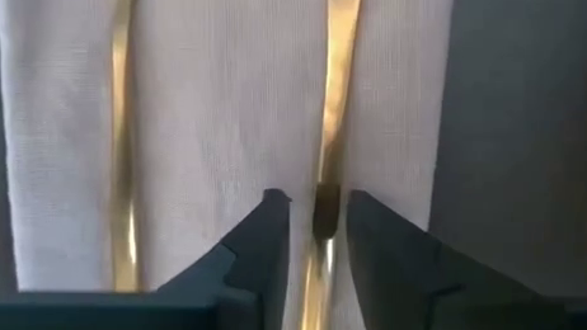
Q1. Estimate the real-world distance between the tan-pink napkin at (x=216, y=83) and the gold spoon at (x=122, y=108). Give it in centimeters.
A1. 3.1 cm

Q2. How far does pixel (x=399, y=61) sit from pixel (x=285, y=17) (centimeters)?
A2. 3.3 cm

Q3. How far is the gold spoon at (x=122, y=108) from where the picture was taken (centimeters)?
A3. 12.0 cm

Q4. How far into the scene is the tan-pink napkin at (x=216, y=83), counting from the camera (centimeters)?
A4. 11.4 cm

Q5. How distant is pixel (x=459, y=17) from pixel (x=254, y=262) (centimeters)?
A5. 8.2 cm

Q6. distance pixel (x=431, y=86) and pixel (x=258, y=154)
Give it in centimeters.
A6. 5.0 cm

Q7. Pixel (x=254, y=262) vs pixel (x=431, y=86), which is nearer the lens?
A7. pixel (x=254, y=262)

